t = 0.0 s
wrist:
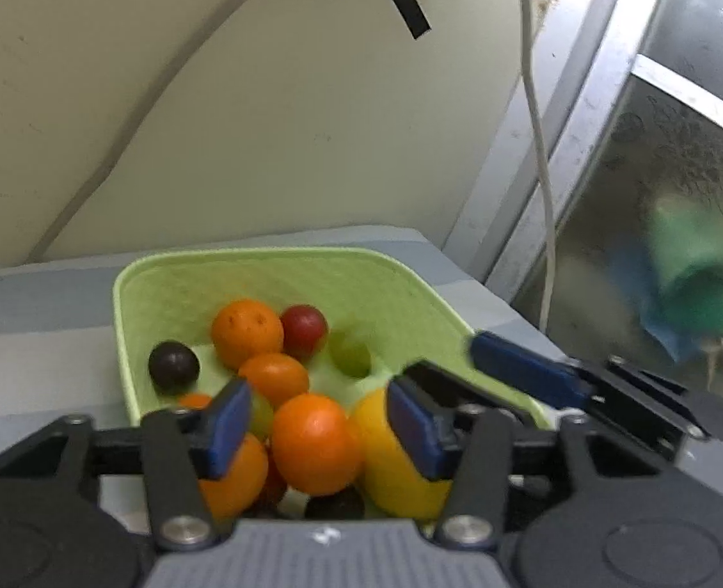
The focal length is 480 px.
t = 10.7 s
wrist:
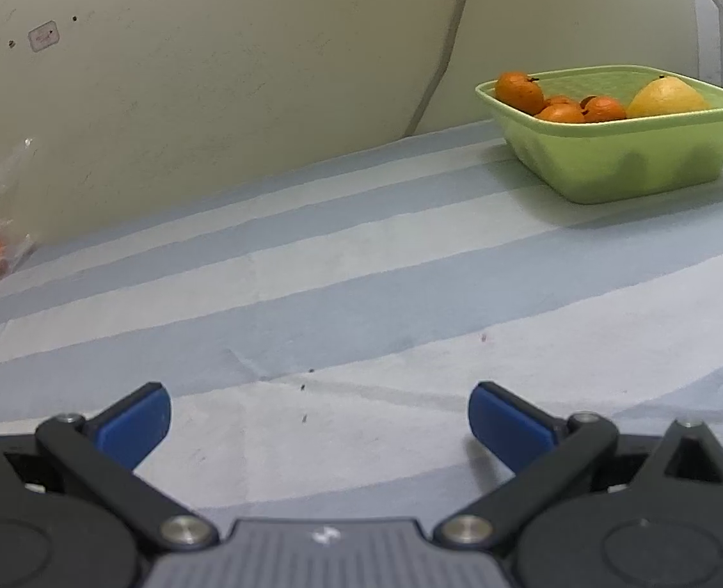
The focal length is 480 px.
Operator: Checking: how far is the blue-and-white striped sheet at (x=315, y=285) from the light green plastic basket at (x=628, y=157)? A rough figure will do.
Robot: Around 19cm
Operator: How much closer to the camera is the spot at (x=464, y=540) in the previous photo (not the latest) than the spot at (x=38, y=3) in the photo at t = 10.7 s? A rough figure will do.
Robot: 27cm
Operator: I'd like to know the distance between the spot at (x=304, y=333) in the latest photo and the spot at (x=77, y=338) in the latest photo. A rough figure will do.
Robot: Around 16cm
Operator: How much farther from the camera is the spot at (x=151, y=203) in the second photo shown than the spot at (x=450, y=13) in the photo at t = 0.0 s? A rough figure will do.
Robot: 12cm
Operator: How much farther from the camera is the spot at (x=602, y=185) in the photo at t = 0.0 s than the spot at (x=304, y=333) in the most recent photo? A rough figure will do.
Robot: 23cm
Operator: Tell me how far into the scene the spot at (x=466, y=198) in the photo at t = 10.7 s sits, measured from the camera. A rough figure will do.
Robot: Around 31cm
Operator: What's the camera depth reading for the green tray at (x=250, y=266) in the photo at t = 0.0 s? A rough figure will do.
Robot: Around 26cm
